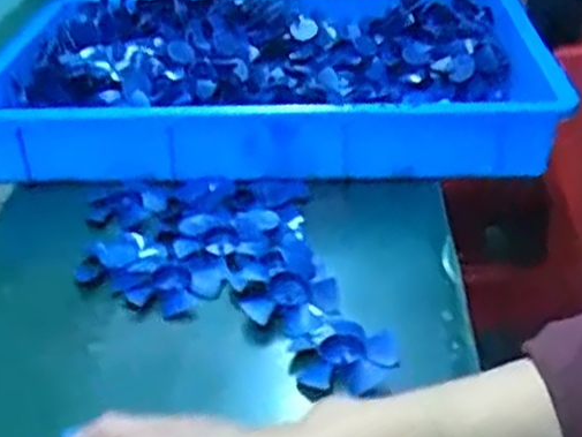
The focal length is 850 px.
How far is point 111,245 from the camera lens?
696 millimetres

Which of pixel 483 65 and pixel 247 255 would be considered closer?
pixel 247 255

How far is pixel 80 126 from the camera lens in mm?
749

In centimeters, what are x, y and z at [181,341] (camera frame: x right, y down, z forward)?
(-7.7, 8.7, 60.0)

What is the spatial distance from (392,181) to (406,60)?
0.208 meters

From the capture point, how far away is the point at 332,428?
16.58 inches

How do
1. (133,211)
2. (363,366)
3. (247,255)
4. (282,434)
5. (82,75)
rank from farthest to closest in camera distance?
(82,75) → (133,211) → (247,255) → (363,366) → (282,434)

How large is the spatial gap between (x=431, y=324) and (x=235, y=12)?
0.484 m

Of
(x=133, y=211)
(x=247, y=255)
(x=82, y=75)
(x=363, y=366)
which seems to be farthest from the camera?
(x=82, y=75)

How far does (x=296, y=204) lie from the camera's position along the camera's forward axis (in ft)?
2.446

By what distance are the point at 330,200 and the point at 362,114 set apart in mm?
82

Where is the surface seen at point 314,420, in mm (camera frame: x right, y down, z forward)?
(12, 102, 433)

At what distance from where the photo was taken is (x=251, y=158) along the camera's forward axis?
2.540 feet

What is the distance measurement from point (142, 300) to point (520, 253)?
97.3 centimetres

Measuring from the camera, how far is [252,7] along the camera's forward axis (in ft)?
3.128

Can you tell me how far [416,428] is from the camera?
1.392ft

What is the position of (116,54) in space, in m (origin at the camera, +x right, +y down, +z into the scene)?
(-0.189, -0.178, 0.920)

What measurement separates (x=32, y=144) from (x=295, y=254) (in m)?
0.268

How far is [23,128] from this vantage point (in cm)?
74.4

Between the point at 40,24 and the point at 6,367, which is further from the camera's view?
the point at 40,24

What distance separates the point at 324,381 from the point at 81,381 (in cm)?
16.5

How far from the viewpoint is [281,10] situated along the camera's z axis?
954mm
